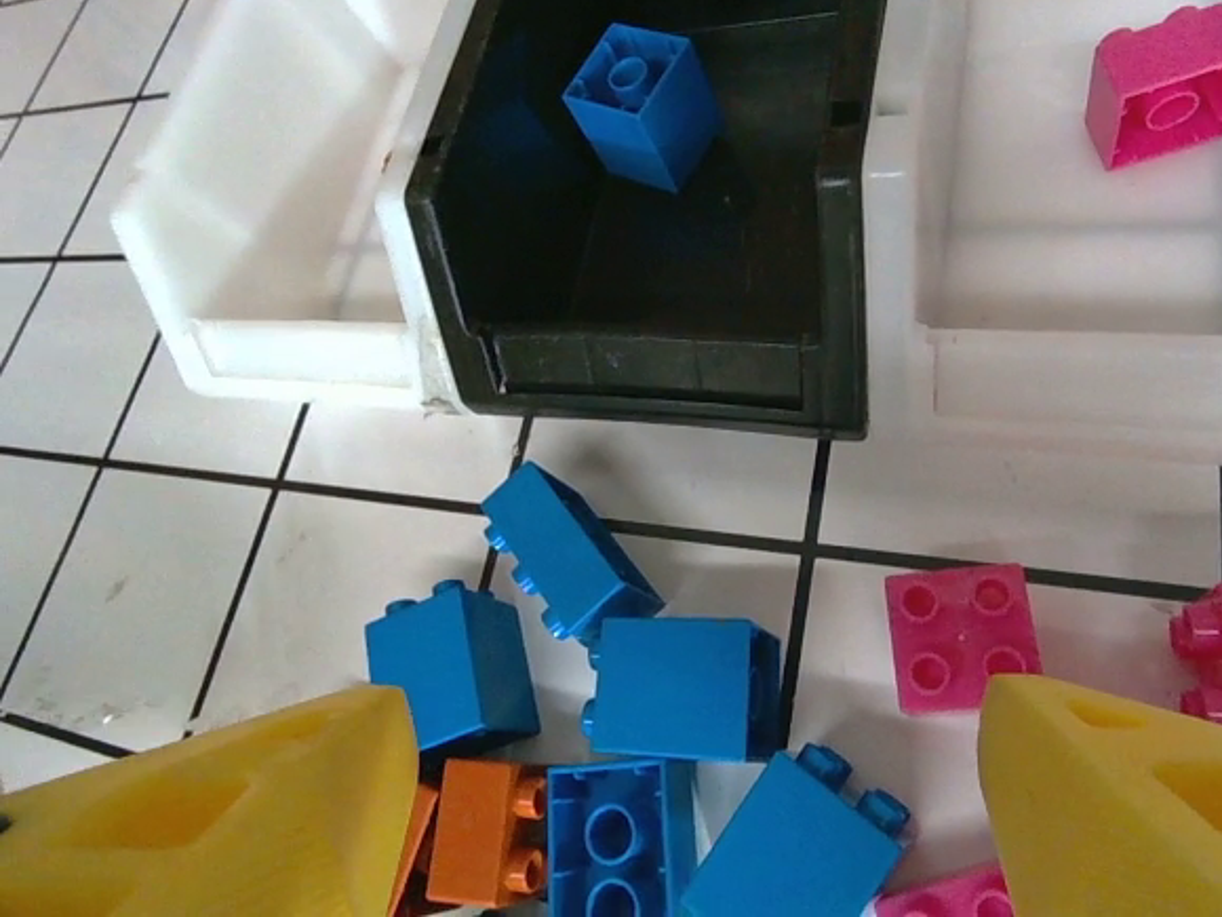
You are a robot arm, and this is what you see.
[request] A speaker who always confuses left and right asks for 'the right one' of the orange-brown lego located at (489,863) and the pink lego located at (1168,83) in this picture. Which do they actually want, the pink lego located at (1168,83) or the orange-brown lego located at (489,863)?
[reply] The orange-brown lego
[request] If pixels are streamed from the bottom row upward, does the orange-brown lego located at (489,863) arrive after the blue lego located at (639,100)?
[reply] No
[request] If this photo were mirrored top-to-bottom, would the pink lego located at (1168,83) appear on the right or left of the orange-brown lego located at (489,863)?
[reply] Right
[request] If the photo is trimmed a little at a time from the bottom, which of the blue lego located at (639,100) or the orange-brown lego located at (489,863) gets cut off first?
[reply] The orange-brown lego
